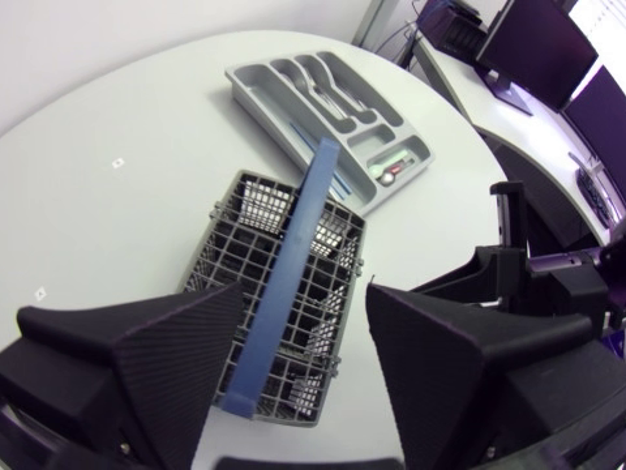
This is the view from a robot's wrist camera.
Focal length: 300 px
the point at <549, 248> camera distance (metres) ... 1.80
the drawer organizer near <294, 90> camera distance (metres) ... 0.48
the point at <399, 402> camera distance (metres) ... 0.07
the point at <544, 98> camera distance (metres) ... 0.97
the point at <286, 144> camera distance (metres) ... 0.44
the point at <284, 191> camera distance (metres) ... 0.31
